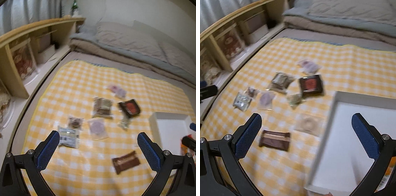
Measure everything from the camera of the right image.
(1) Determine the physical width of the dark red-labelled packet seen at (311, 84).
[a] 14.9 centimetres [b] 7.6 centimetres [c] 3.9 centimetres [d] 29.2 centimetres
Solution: b
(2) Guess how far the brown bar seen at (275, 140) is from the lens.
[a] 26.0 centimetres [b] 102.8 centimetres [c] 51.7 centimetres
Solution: a
